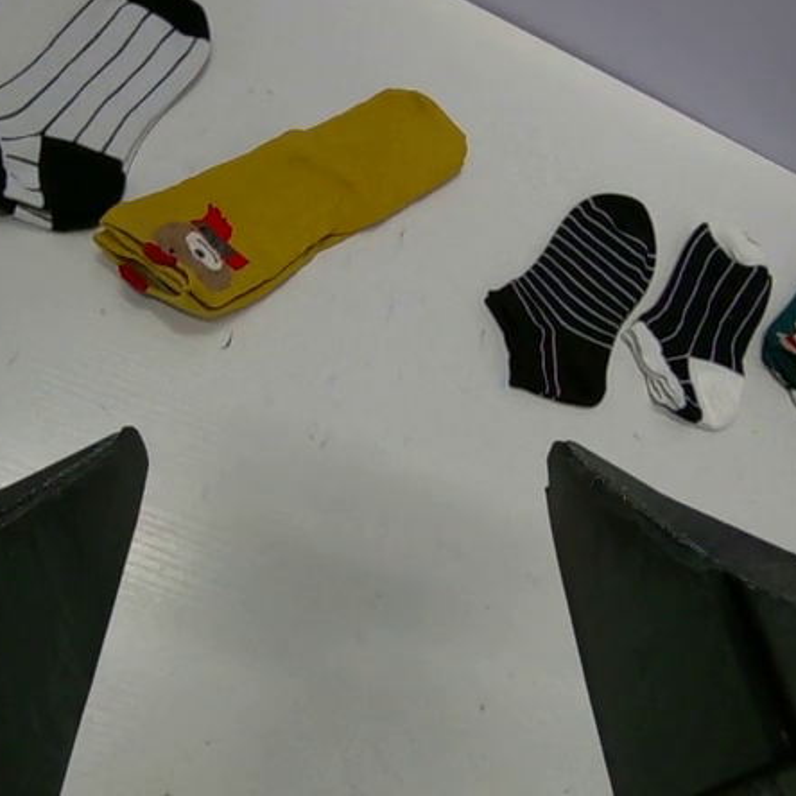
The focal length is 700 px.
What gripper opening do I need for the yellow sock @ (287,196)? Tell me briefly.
About 83 millimeters.
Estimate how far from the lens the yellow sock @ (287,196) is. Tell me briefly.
Looks like 441 millimeters.
